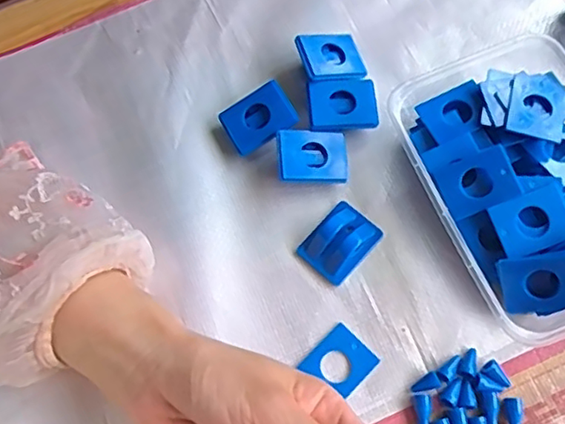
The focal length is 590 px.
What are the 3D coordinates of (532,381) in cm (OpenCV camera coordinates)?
(14.0, 9.5, 32.8)

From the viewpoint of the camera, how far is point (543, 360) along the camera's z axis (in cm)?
33.1

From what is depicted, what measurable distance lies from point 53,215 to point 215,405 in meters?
0.131

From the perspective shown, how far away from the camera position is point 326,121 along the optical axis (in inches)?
14.69

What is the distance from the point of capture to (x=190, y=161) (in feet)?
1.246

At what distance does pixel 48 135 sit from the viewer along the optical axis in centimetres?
39.8

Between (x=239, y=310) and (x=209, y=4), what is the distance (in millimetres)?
223

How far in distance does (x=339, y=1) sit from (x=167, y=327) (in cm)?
26.3

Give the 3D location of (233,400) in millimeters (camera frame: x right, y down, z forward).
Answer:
(-23, 86, 268)

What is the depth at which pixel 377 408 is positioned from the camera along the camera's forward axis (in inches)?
12.92

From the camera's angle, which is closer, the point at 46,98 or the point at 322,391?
the point at 322,391

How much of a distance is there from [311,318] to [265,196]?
8.4cm

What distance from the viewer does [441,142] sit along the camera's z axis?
35.0 centimetres

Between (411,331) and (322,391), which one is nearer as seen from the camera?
(322,391)

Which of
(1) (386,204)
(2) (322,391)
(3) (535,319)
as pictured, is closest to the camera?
(2) (322,391)

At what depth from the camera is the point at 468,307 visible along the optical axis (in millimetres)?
343

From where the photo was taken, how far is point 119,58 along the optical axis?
16.22 inches

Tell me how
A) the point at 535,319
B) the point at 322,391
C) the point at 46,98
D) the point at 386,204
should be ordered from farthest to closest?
the point at 46,98 > the point at 386,204 > the point at 535,319 > the point at 322,391

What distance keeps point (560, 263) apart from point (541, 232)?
0.021 m

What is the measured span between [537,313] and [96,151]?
0.950 feet

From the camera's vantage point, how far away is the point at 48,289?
0.927 feet

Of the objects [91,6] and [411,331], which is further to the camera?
[91,6]

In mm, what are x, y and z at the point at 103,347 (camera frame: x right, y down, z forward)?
(-91, 69, 297)
